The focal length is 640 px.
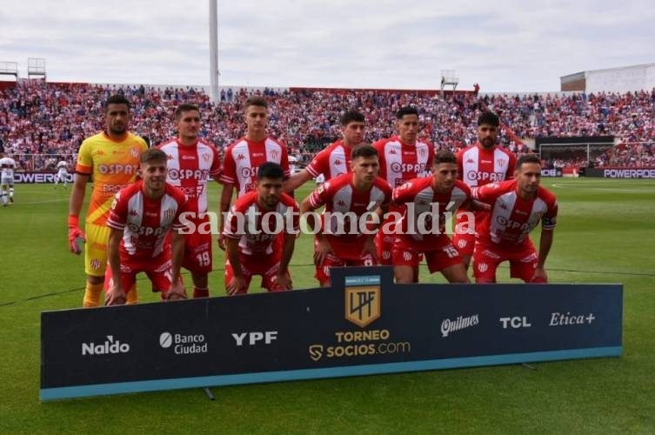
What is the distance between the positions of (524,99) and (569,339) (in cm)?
5859

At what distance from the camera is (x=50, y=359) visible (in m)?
4.69

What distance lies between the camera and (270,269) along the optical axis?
6562 mm

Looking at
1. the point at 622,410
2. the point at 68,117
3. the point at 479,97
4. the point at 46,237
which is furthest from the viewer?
the point at 479,97

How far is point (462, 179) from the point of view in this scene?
7.94 metres

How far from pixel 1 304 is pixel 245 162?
144 inches

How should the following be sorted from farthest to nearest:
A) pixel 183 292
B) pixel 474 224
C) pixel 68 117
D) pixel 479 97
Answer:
pixel 479 97
pixel 68 117
pixel 474 224
pixel 183 292

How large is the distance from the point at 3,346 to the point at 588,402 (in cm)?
529

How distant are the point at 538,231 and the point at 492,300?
36.7 feet

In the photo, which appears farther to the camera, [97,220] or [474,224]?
[474,224]

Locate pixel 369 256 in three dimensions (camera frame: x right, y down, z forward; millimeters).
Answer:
(438, 406, 6664)

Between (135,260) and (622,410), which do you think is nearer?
(622,410)

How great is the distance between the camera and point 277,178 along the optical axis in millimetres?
5680

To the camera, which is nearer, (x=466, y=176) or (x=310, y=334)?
(x=310, y=334)

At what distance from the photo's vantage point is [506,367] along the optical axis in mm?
5664

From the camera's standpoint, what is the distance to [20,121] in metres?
46.6

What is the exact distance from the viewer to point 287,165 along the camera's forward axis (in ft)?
24.4

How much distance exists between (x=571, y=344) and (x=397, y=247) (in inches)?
83.6

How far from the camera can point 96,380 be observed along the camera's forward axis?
484cm

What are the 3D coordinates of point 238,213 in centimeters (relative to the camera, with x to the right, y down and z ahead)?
(-81, -4, 580)

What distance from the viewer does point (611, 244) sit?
1366 cm

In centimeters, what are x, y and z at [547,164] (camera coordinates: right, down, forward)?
(1798, -430, 5191)

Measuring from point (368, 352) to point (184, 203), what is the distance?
2.11 m
